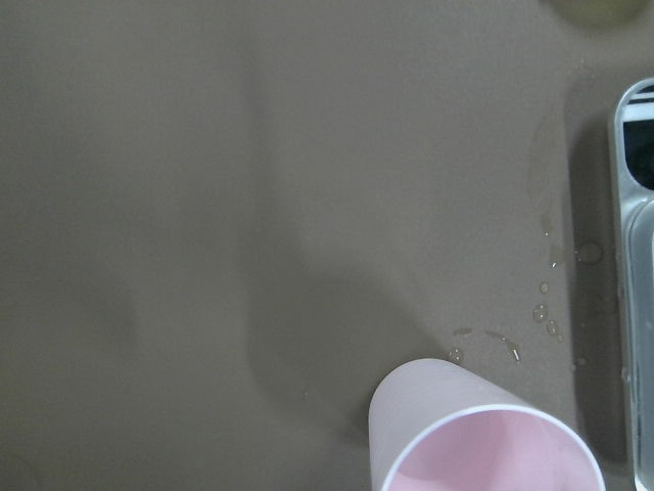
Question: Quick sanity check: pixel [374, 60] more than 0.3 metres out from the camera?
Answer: No

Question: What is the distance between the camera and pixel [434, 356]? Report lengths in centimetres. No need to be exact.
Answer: It's roughly 23 centimetres from the lens.

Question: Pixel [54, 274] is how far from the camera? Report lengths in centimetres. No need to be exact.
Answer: Maybe 22 centimetres.

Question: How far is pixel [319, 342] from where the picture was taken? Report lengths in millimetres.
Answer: Roughly 228 millimetres from the viewpoint.

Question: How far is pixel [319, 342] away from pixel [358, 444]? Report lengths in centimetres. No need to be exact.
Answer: The distance is about 5 centimetres.

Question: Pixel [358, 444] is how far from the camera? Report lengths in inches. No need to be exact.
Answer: Roughly 9 inches from the viewpoint.

